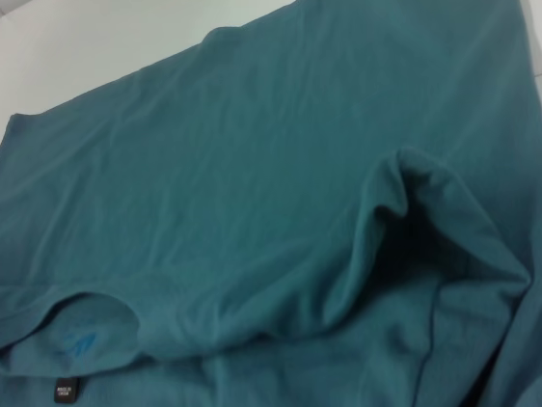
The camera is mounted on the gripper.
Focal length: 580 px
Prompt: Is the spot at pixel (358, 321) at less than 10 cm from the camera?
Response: no

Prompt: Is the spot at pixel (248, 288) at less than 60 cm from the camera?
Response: yes

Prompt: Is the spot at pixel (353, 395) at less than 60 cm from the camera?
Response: yes

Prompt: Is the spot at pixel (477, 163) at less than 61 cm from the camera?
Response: yes

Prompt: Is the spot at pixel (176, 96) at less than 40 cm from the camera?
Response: no

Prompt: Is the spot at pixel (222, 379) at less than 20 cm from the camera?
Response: no

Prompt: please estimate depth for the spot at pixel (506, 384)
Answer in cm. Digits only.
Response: 21.6

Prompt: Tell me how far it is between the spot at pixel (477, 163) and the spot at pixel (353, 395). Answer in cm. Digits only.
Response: 13.0

